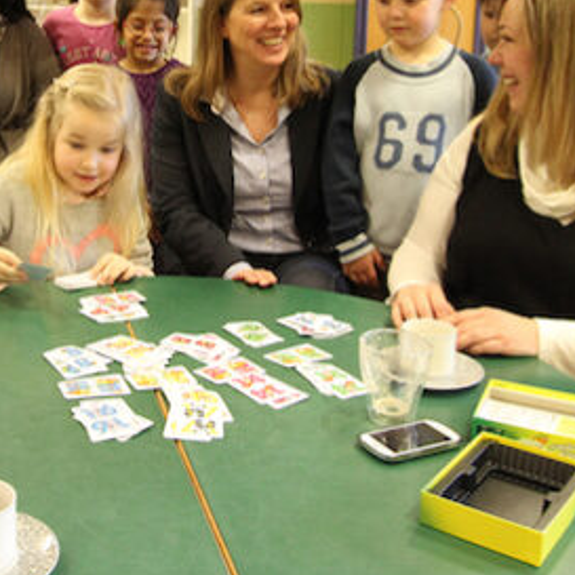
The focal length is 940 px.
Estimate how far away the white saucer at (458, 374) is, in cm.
151.2
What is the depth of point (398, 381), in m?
1.385
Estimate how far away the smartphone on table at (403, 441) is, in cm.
131.2
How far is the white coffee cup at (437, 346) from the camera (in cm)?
150.1
